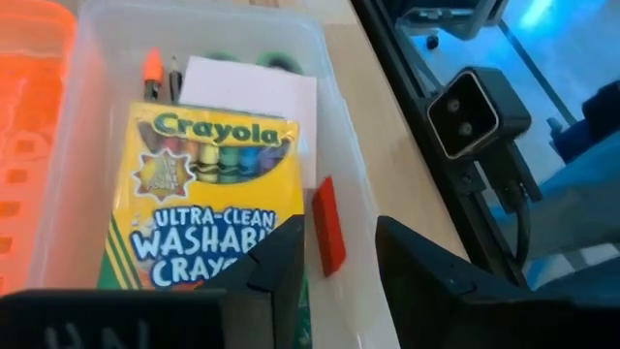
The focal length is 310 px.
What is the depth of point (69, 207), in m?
0.14
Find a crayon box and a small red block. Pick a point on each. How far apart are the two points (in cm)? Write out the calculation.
Crayon box: at (208, 194), depth ≈ 12.0 cm
Small red block: at (329, 224), depth ≈ 15.7 cm
Offset in the image plane ≈ 5.1 cm
Depth offset = 15.7 - 12.0 = 3.7 cm
Distance = √(offset in the image plane² + depth offset²) = √(5.1² + 3.7²) = 6.3 cm
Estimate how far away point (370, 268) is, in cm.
17.1
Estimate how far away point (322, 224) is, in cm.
16.2
